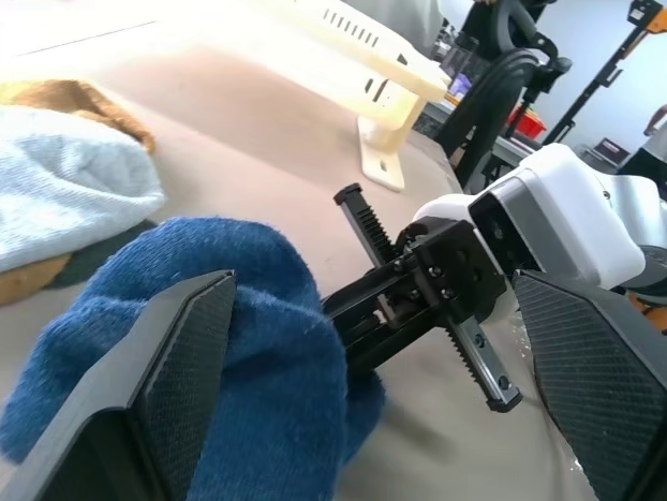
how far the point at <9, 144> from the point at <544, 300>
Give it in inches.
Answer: As the crow flies, the point at <9, 144> to the point at <544, 300> is 8in.
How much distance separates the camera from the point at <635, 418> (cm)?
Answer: The range from the camera to the point at <635, 418> is 6cm.
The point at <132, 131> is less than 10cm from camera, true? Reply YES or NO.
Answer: NO.
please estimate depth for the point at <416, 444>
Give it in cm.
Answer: The point at <416, 444> is at a depth of 18cm.
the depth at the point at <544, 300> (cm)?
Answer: The point at <544, 300> lies at roughly 9cm from the camera.
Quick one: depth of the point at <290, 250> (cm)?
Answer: The point at <290, 250> lies at roughly 13cm from the camera.
